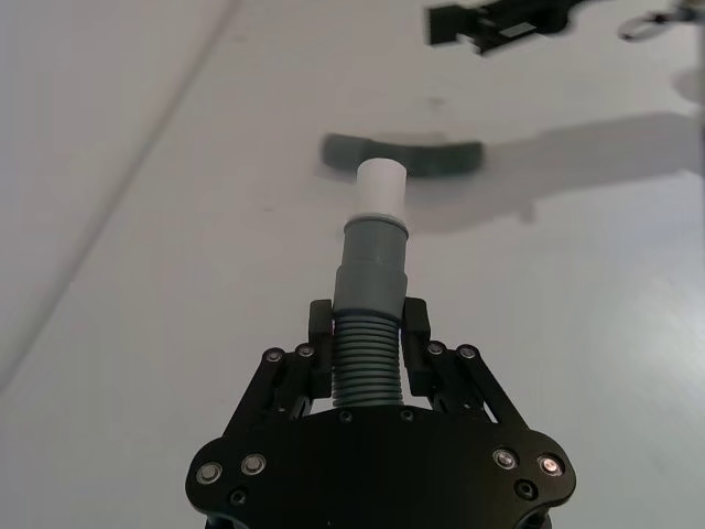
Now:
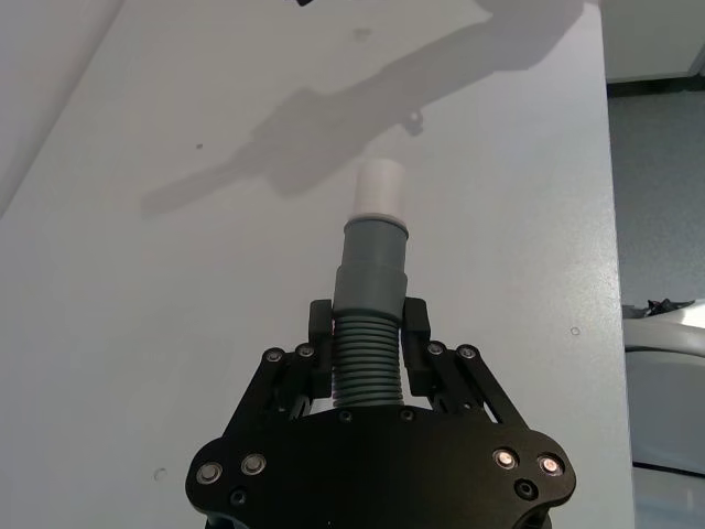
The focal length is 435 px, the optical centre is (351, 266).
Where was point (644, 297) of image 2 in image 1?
out of view
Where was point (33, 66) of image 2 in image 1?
[120, 126]
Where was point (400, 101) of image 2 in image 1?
[475, 179]
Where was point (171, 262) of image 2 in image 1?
[234, 337]
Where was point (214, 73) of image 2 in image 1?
[286, 136]
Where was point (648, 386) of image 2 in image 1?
out of view
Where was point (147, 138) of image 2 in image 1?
[218, 201]
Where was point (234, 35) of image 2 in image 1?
[308, 98]
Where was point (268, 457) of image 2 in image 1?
on the gripper
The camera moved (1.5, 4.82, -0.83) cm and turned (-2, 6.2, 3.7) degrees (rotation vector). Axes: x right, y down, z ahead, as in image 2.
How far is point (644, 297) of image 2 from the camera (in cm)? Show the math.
Same point in image 1: out of view, so can't triangulate
Depth ≈ 110.5 cm
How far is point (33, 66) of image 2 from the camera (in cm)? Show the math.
Same point in image 1: (120, 126)
Lens distortion: small
Corrected for the turn = (120, 126) rotated by (2, -6.2, -3.7) degrees = (42, 117)
Parallax in y = 117 − 66 = 51 px
Pixels from centre = 117 − 266 = -149 px
Depth = (focal length × move down − pixels from centre × move ahead) / parallax = (435 × 4.82 − (-149) × (-0.83)) / 51 = (2096.7 − 123.67) / 51 = 1973.03 / 51 = 38.7 cm
